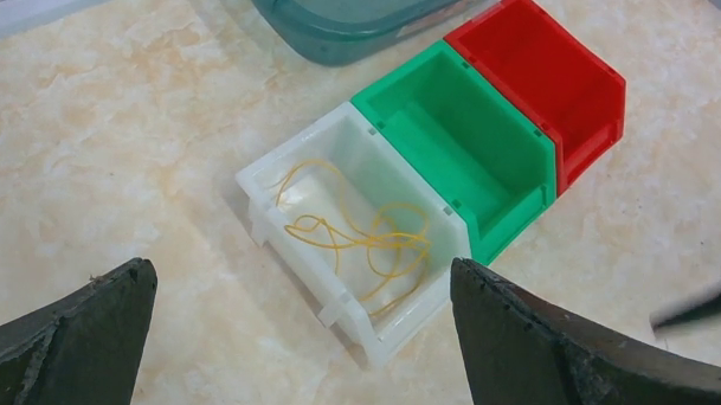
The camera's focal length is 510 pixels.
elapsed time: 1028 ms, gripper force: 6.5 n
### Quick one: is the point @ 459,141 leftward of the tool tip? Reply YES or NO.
NO

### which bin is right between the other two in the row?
the green one

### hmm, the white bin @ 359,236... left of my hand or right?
right

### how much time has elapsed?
1028 ms

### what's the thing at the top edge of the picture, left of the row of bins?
it's part of a bluish-green plastic container with rounded corners.

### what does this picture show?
a gripper's two dark fingers over a marbled surface with a row of white, green and red plastic bins, a yellow string in the white one, and a teal container behind.

